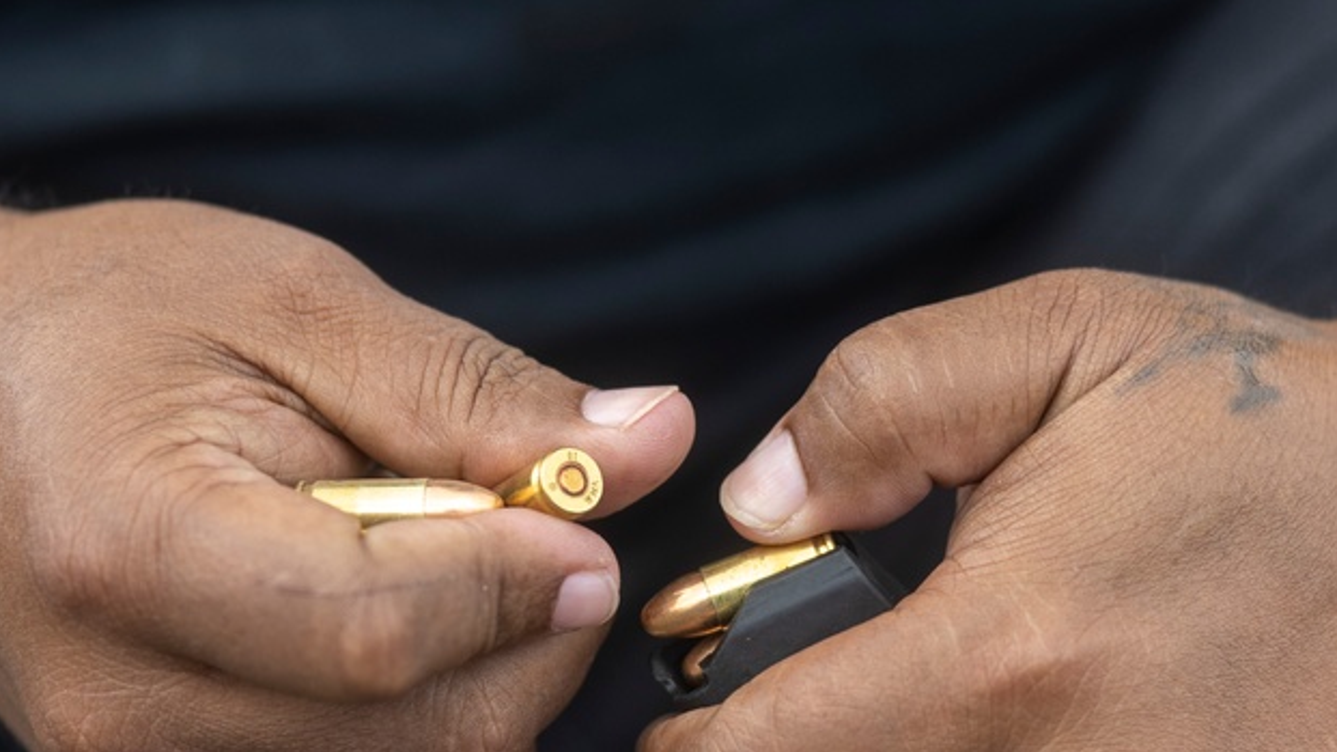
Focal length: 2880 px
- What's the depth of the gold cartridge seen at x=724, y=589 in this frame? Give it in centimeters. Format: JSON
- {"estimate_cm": 32.1}
